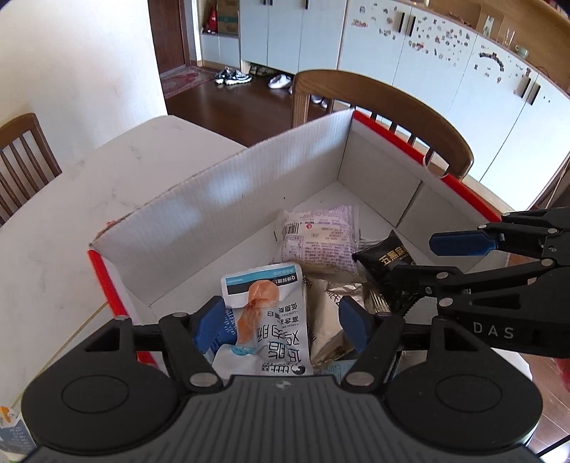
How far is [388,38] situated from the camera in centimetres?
117.9

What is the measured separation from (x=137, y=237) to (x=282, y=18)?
2090 mm

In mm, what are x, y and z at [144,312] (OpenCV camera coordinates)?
(-118, 62, 202)

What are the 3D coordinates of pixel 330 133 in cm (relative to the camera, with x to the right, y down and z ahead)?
(4.8, -10.8, 25.4)

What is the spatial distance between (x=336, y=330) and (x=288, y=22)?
82.72 inches

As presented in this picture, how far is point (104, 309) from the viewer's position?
0.743 feet

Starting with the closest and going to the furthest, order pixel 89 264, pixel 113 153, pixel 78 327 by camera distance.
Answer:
1. pixel 78 327
2. pixel 89 264
3. pixel 113 153

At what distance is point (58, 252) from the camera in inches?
10.11

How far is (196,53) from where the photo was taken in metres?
2.19

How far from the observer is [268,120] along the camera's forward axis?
1747mm

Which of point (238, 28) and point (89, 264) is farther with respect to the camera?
point (238, 28)

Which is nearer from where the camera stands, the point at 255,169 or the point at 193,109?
the point at 255,169

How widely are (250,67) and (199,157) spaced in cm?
228.7

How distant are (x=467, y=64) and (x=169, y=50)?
8.698ft

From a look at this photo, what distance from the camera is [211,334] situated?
11.4 centimetres

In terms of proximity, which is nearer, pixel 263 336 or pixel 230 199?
pixel 263 336

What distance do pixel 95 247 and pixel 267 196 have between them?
0.530 ft

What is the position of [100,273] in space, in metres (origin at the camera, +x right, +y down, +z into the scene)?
(-0.114, 0.022, 0.139)

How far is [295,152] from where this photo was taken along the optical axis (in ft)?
0.79

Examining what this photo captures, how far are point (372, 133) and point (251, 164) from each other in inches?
5.19

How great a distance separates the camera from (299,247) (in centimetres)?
23.1

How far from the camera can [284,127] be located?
1.70m

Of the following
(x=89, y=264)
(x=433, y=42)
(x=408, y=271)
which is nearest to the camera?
(x=408, y=271)
